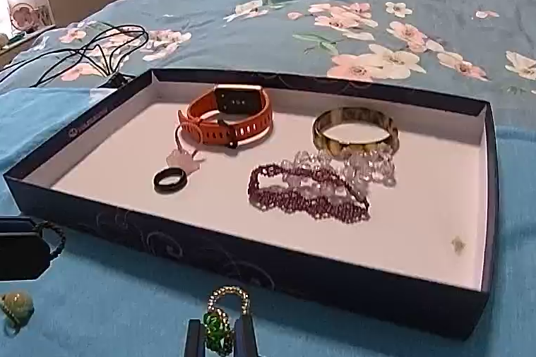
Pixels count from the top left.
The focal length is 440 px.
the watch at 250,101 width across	7 centimetres.
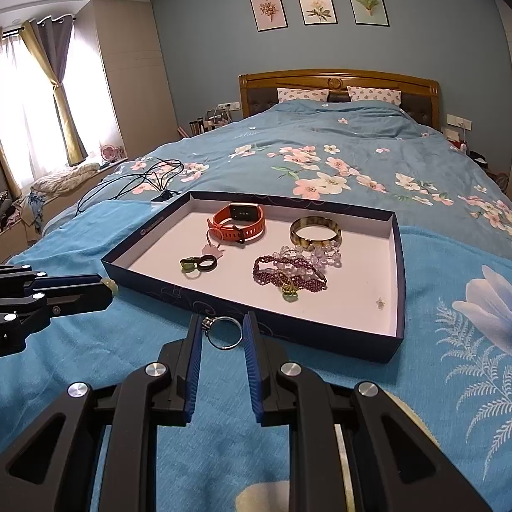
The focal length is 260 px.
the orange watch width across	7 centimetres.
